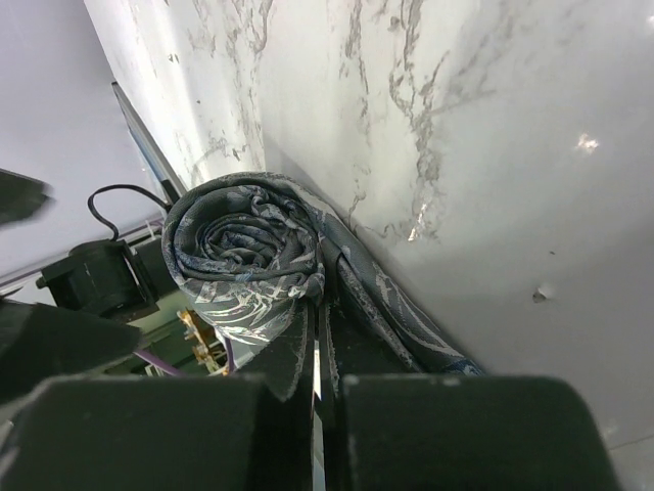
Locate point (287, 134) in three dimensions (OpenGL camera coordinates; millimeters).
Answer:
(-13, 39, -138)

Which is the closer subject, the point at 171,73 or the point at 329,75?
the point at 329,75

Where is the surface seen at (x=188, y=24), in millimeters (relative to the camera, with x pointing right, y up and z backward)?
(-61, 100, -177)

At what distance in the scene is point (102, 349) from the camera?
0.18 m

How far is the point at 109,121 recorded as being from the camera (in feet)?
2.01

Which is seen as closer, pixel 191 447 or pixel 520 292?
pixel 191 447

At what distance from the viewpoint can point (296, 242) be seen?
13.8 cm

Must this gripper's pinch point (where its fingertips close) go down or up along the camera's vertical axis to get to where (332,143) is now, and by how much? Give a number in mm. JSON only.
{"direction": "up", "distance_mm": 50}

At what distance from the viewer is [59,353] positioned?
182 millimetres

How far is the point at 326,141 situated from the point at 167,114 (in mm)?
247

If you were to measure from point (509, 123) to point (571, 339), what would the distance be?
40mm

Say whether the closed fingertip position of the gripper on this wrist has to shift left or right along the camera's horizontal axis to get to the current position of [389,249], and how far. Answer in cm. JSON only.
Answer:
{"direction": "right", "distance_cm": 2.0}

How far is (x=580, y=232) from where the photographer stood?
0.202ft

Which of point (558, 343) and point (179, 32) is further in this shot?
point (179, 32)

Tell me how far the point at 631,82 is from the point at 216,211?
12.2 cm

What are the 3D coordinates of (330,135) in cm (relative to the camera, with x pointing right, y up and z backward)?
(0.2, 3.2, -11.4)

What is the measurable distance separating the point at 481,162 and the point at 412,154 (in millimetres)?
19

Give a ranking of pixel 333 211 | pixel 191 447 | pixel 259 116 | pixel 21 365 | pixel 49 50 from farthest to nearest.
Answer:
pixel 49 50 > pixel 21 365 > pixel 259 116 > pixel 333 211 > pixel 191 447

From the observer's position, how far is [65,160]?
0.61 m

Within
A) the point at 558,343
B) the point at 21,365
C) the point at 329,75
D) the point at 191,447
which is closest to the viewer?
the point at 191,447

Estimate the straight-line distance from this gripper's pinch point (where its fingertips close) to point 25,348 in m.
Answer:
0.14

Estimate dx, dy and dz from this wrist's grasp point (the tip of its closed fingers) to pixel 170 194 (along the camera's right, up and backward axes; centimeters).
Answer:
(-18.3, 8.2, -32.6)

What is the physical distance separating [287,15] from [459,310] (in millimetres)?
89

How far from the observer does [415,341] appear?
0.344 ft

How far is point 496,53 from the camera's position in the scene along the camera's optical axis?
0.06 metres

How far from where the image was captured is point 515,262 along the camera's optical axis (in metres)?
0.08
